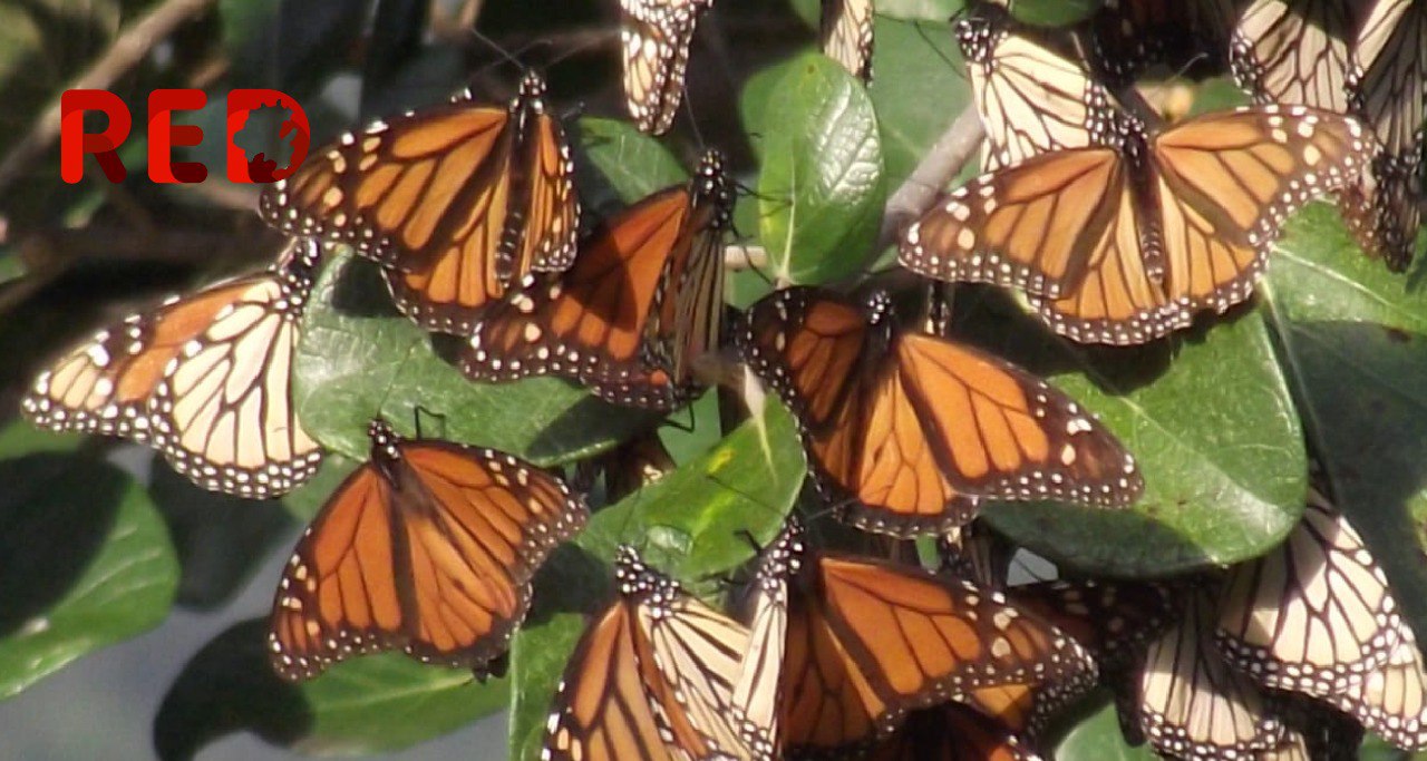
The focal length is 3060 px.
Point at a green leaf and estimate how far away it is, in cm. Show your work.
Location: (416, 376)
Edge pixels: (301, 341), (612, 444)
Size in pixels = √((612 - 301)² + (444 - 341)²) = 328 px
Real size ≈ 6.5 cm
Depth = focal length · real size / size in pixels = 3060 · 6.5 / 328 = 60.6 cm
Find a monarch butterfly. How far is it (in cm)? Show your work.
Location: (1141, 221)
Edge pixels: (910, 269), (1364, 162)
Size in pixels = √((1364 - 910)² + (269 - 162)²) = 466 px
Real size ≈ 8.9 cm
Depth = focal length · real size / size in pixels = 3060 · 8.9 / 466 = 58.4 cm
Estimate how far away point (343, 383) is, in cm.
60.7
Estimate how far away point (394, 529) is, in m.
0.63
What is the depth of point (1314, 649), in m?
0.60
